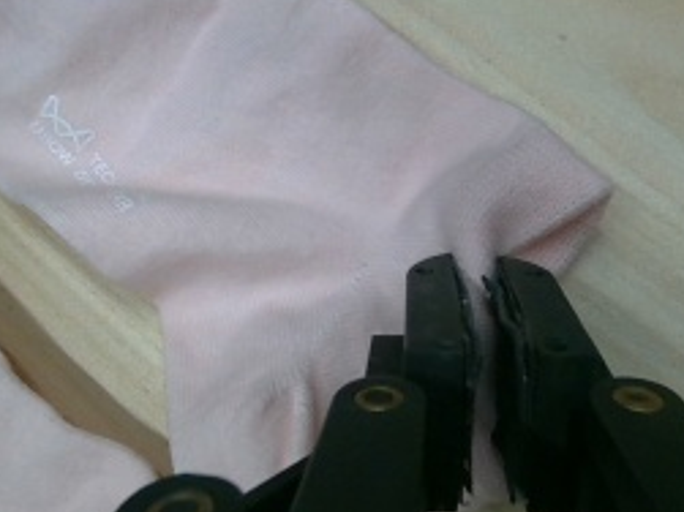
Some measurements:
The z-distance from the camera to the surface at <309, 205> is 0.101 m.
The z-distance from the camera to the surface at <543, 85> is 0.117 m.
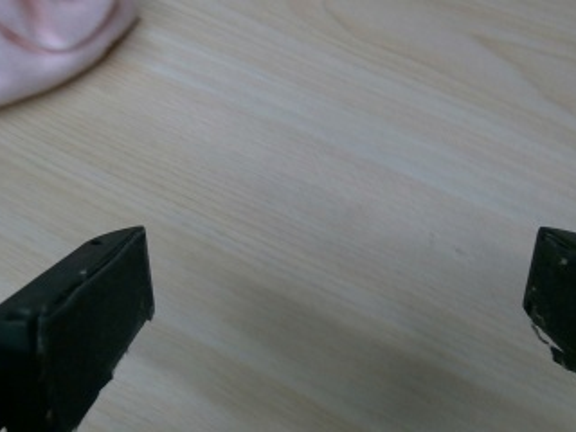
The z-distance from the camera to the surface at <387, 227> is 0.133 m.
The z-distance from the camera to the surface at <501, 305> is 0.122 m.
